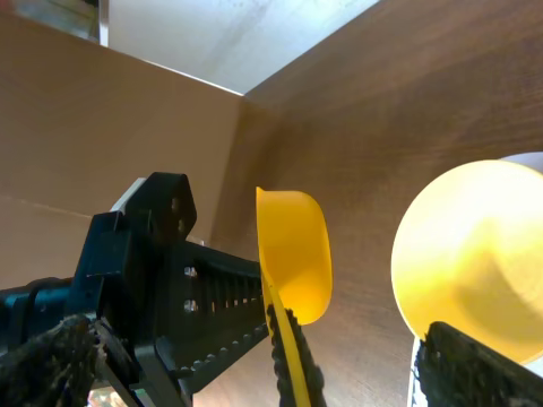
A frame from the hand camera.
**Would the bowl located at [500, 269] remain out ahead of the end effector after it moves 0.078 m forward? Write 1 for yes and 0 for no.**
1

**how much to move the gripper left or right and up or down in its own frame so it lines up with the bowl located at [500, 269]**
right: 0.155 m; down: 0.067 m

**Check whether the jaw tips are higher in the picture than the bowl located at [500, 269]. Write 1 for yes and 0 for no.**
0

